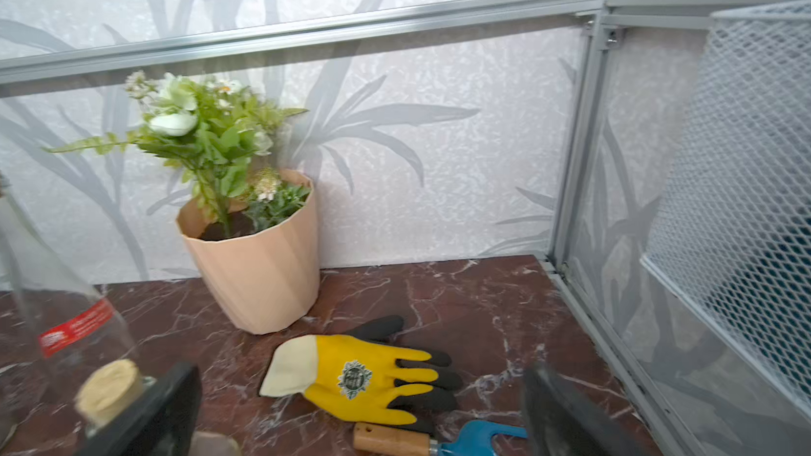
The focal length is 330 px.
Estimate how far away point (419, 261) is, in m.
0.64
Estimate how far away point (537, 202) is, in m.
0.58
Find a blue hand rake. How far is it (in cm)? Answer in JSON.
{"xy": [458, 451], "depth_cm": 33.8}
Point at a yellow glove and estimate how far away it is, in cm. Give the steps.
Location: (357, 374)
Endpoints: (274, 353), (460, 382)
Size in the image = sqrt((460 - 274)^2 + (382 - 353)^2) = 188 px
Physical size: about 24.4 cm
Distance from the camera = focal length * physical size / size in the image = 330 * 24.4 / 188 = 42.8 cm
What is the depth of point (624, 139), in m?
0.45
